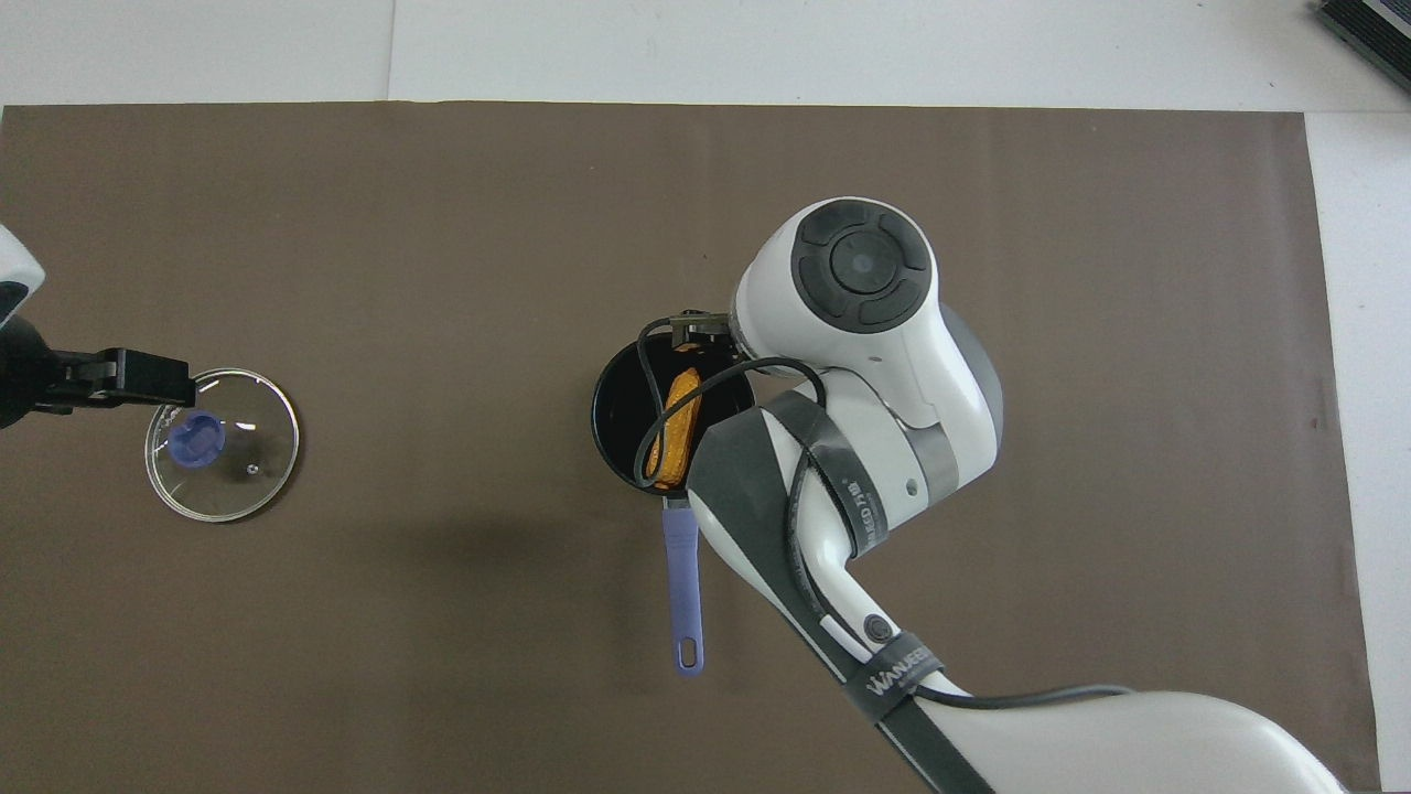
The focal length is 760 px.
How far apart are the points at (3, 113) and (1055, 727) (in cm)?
128.3
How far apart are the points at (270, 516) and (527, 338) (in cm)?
34.8
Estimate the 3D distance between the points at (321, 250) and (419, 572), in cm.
39.8
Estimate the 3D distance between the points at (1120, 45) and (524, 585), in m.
0.99
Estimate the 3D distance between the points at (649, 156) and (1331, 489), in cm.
88.9
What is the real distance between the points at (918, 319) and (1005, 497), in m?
0.57
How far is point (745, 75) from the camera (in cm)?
94.1
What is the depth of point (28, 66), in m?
0.94
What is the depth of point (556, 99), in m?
0.93
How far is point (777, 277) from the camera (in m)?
0.39
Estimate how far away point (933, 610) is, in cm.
85.3
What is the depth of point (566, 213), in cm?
91.2
